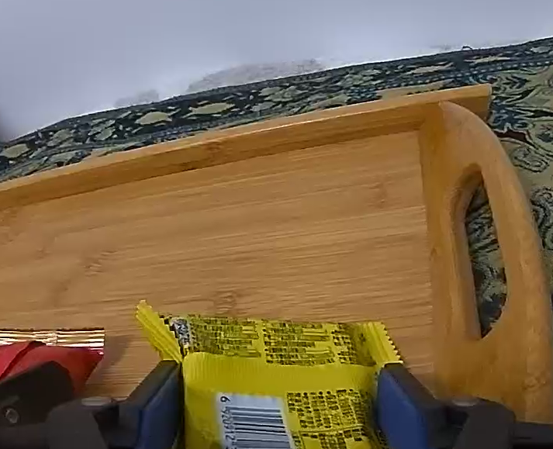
depth at the yellow packet seen at (287, 423): 129 mm
sensor-to-spot at pixel (402, 232) distance: 242 mm
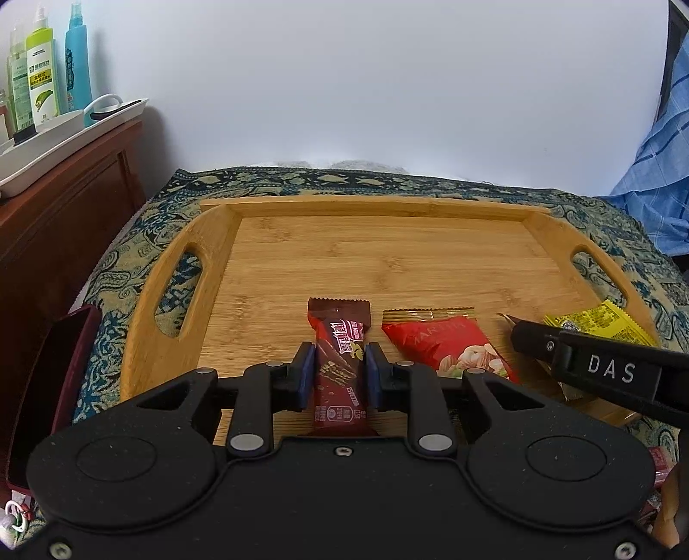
depth at the spot at pixel (336, 157): 482 mm
sensor-to-wooden tray seen at (215, 241) distance: 247 mm
